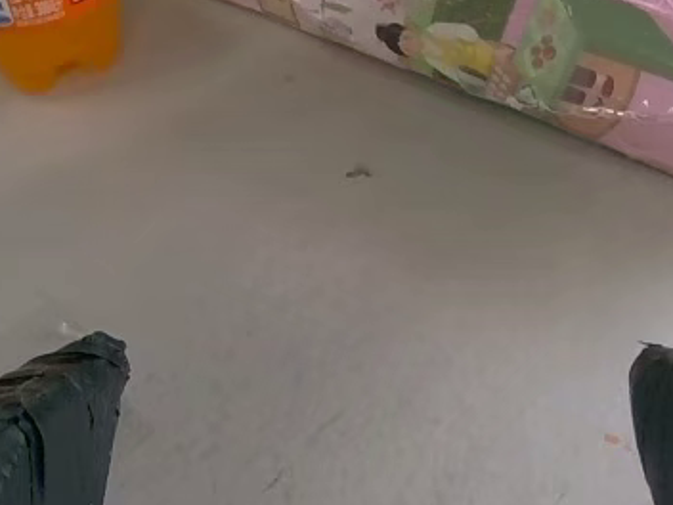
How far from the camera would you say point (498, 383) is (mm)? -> 209 millimeters.
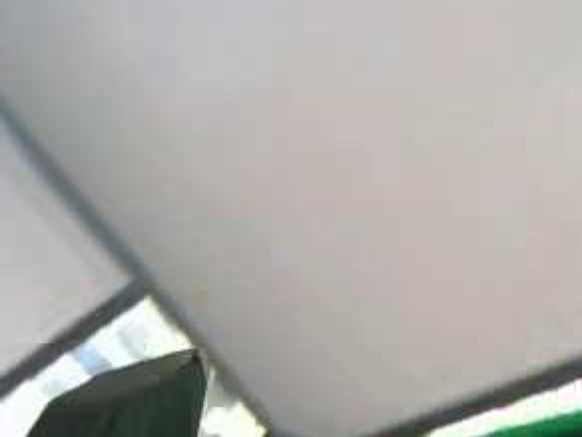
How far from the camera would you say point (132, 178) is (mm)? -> 860 millimeters.
